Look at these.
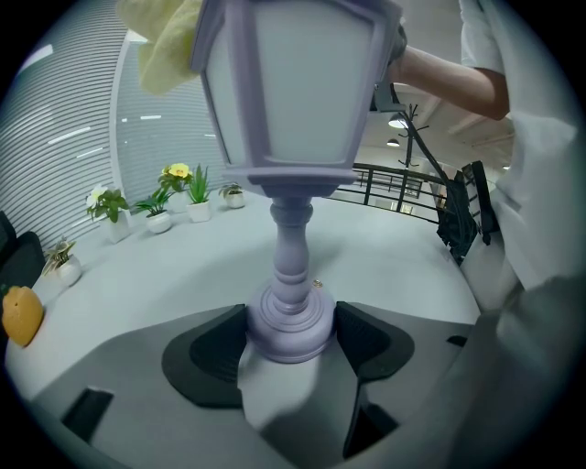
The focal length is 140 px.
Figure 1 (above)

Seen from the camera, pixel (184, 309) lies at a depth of 10 centimetres.
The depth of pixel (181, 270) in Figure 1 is 15 centimetres.
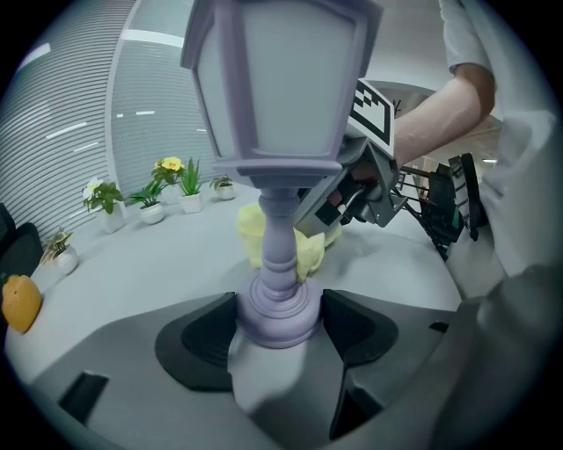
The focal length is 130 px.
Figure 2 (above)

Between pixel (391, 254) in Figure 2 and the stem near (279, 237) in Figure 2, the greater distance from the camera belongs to pixel (391, 254) in Figure 2.
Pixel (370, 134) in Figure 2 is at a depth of 8 centimetres.
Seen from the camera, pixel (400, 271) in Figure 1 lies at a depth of 16 centimetres.
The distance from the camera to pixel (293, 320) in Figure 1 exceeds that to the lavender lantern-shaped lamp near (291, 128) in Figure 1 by 4 centimetres.
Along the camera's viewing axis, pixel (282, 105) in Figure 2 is 3 centimetres out.
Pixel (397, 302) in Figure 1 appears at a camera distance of 12 centimetres.
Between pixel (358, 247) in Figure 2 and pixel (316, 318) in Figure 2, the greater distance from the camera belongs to pixel (358, 247) in Figure 2.
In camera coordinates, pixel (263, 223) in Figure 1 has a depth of 29 centimetres.
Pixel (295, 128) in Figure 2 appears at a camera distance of 3 centimetres.
